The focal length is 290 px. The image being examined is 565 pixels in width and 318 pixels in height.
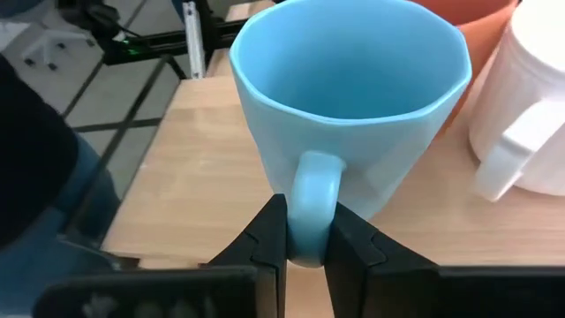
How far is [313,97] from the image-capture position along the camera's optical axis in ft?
0.493

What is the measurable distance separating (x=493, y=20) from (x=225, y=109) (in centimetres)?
21.6

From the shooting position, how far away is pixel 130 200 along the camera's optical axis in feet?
0.786

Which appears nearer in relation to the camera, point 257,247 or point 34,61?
point 257,247

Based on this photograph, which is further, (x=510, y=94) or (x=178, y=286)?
(x=510, y=94)

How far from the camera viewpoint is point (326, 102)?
153 mm

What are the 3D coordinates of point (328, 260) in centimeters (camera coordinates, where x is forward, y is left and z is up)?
(8.8, -1.5, -3.1)

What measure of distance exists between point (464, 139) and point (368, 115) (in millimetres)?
107

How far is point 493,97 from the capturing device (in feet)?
0.508

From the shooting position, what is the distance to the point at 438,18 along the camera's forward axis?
0.108 metres

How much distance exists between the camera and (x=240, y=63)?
4.10 inches

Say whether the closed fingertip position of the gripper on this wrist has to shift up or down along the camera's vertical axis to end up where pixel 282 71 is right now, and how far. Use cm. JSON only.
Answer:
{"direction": "up", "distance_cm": 5.8}

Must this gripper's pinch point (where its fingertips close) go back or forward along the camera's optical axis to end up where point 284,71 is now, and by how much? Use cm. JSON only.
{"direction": "forward", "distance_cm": 2.4}

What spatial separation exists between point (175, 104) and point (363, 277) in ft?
0.925

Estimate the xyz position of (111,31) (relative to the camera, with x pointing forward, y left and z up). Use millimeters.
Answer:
(629, 373, 276)

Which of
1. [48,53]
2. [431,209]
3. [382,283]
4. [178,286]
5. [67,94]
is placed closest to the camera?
[178,286]

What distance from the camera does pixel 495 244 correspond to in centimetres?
16.5

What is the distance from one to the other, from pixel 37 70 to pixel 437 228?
3.332 meters

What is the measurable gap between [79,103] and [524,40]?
2.534 metres

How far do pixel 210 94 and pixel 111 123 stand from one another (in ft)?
6.178

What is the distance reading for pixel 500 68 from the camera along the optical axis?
145mm

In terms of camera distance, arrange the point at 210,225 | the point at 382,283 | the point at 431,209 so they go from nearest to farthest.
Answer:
the point at 382,283
the point at 431,209
the point at 210,225

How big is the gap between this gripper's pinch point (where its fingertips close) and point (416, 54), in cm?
7.7

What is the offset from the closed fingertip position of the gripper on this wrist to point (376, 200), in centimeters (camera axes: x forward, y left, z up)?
(1.7, -3.1, -0.1)

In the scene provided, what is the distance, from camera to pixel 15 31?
109.20 inches

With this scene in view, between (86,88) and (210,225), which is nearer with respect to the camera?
(210,225)

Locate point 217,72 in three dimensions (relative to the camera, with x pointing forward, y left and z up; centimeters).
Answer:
(58.0, 12.8, 16.9)
